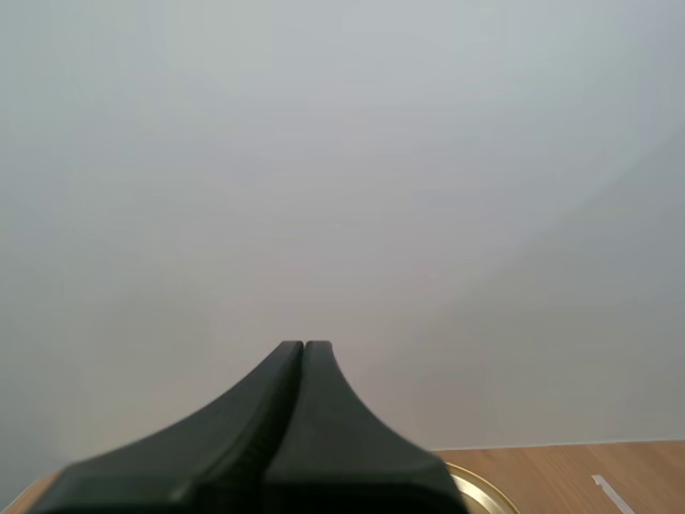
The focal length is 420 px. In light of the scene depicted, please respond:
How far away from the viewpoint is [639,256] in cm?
49.9

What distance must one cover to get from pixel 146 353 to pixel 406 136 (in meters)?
0.40

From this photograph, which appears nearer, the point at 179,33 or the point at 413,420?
the point at 179,33

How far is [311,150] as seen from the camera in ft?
1.53

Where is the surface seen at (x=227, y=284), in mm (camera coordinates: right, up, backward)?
(-141, -39, -493)

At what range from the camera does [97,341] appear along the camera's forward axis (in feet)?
1.64

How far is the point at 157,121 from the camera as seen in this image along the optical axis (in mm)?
455

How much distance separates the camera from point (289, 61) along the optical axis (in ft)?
1.47

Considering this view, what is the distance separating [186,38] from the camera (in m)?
0.44

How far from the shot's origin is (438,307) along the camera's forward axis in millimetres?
505

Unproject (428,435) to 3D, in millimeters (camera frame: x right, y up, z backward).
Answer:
(104, -236, -533)

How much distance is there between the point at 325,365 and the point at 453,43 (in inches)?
17.51

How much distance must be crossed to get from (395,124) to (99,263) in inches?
14.84

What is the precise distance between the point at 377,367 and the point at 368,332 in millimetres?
47

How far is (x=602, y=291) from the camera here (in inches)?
19.90

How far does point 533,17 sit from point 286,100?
281 millimetres

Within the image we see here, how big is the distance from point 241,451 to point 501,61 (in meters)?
0.49

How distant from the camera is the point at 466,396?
52.5 cm

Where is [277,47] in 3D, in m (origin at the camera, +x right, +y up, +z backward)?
(-0.074, 0.217, -0.444)
